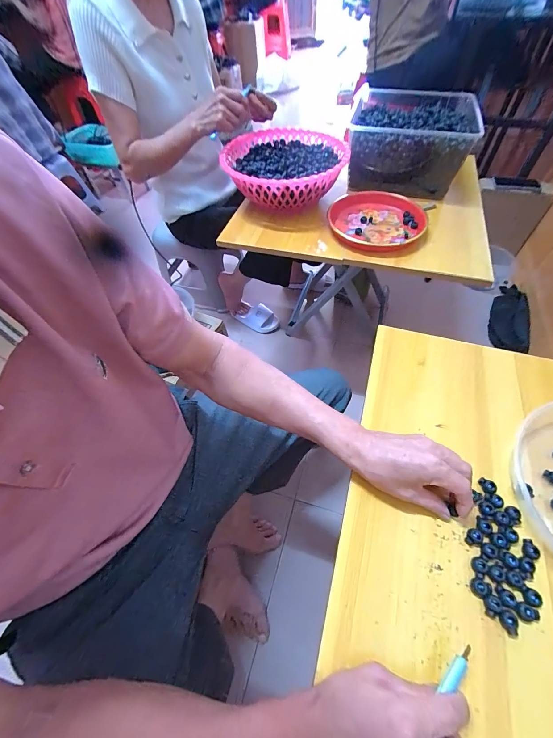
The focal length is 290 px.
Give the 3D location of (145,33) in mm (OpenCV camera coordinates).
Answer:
(-279, -723, 629)

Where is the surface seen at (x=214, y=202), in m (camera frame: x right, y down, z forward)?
(-0.185, -0.510, 0.890)

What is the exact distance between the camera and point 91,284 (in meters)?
0.228

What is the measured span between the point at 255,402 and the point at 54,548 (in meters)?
0.242

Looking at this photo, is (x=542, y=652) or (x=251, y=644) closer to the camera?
(x=542, y=652)

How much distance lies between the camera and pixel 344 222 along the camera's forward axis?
26.52 inches

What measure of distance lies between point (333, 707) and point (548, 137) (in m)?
2.088

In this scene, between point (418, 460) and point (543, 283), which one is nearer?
point (418, 460)

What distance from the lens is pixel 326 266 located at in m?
1.181

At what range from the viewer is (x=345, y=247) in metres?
0.640

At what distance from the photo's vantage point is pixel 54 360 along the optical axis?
8.87 inches

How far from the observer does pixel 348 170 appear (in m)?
0.738

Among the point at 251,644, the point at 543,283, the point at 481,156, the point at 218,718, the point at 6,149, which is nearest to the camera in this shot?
the point at 6,149

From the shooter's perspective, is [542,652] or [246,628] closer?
[542,652]

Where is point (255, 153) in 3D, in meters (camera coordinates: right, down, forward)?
(-0.052, -0.554, 0.742)

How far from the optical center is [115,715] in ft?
0.826

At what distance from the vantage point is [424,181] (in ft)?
2.432

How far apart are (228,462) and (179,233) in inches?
32.57

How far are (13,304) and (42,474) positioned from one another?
142 millimetres

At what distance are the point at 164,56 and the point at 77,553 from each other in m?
0.991

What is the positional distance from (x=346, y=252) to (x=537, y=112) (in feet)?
4.456

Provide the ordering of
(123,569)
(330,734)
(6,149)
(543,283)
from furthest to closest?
(543,283), (123,569), (330,734), (6,149)

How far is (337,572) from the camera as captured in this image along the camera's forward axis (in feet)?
1.058
